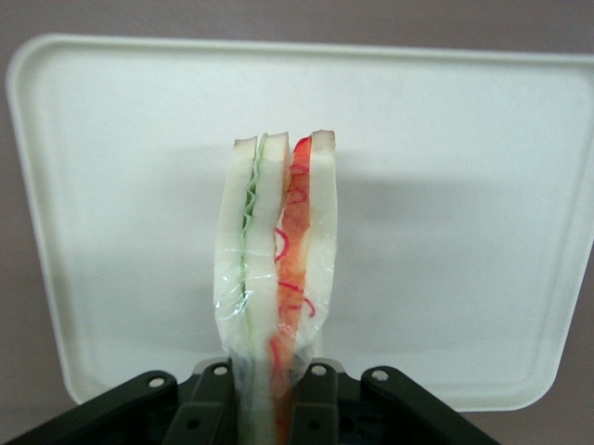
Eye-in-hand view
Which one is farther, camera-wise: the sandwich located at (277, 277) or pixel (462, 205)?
pixel (462, 205)
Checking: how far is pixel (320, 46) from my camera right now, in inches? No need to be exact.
9
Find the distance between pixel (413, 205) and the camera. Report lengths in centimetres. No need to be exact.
25
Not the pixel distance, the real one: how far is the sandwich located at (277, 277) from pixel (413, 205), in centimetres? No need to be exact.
16
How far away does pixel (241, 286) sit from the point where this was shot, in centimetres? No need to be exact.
12
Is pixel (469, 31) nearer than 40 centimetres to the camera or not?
Yes
